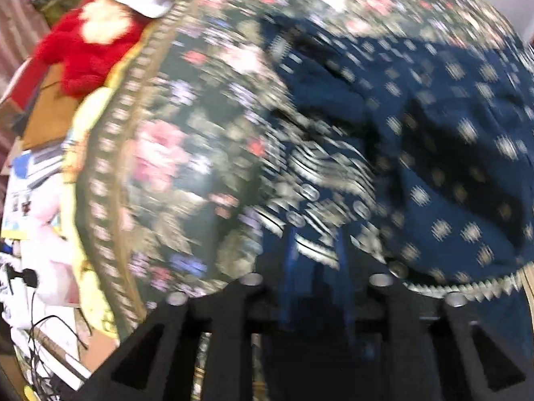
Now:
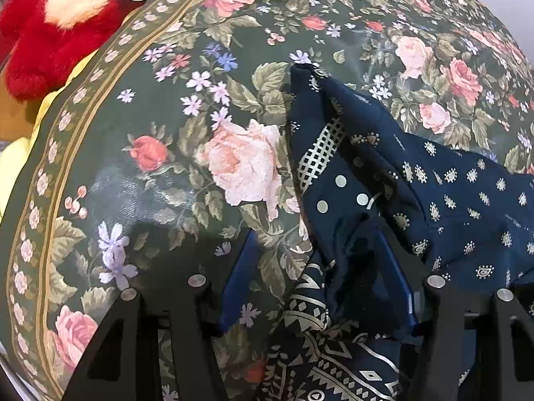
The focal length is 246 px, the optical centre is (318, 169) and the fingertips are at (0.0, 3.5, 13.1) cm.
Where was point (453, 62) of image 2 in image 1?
out of view
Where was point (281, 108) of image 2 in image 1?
[259, 40]
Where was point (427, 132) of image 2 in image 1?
[352, 34]
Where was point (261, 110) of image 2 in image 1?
[248, 41]
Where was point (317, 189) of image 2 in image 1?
[281, 61]
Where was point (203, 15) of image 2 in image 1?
[203, 10]
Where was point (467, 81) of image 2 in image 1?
[380, 2]
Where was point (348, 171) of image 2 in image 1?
[298, 53]
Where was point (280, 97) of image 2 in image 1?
[257, 35]
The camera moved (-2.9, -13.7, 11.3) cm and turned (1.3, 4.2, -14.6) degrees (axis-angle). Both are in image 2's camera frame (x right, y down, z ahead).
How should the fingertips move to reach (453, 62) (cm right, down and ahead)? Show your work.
Same point in image 1: out of view, so can't triangulate
Depth by eye ≈ 23.2 cm
Right of the camera ≈ 15.5 cm
Down from the camera ≈ -12.3 cm
Offset = (right, down, depth) − fingertips = (15.5, -12.3, 23.2) − (0.0, 3.5, 13.1) = (15.5, -15.8, 10.1) cm
Between the fingers? no
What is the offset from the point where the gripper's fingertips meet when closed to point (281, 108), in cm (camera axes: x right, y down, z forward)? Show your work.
Same point in image 1: (259, 40)
Lens distortion: too large to triangulate
Depth by eye ≈ 16.9 cm
Right of the camera = (x − centre x) × depth ÷ focal length = (281 − 318) × 16.9 ÷ 246 = -2.5 cm
Down from the camera = (y − centre y) × depth ÷ focal length = (108 − 169) × 16.9 ÷ 246 = -4.2 cm
Offset = (right, down, depth) − fingertips = (-2.5, -4.2, 16.9) − (0.0, 3.5, 13.1) = (-2.5, -7.7, 3.8) cm
Between the fingers? no
